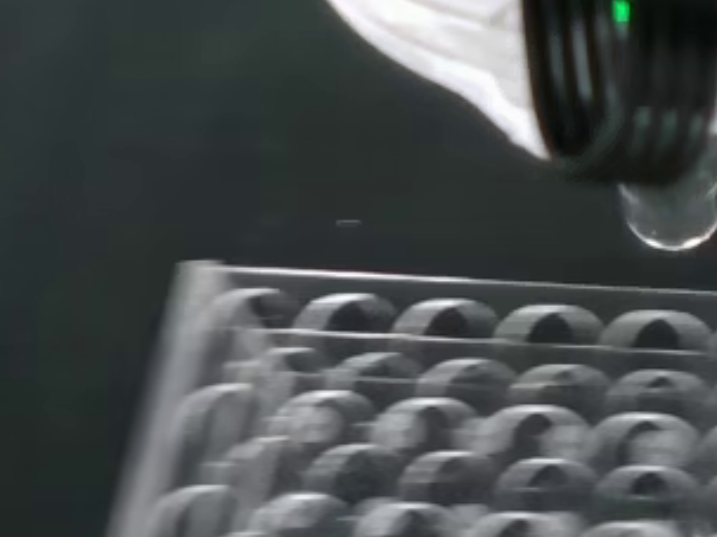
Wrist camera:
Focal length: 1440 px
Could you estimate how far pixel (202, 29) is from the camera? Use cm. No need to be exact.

~47 centimeters.

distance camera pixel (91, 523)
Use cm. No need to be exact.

~40 centimeters.

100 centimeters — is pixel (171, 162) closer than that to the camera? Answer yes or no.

Yes.

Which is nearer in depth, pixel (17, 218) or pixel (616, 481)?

Pixel (616, 481).

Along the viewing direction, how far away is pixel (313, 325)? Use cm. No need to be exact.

~41 centimeters.

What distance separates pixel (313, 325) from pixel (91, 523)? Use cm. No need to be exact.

~8 centimeters.

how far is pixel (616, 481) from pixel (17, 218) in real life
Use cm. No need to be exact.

~20 centimeters.

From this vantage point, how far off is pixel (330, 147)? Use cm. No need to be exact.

~44 centimeters.

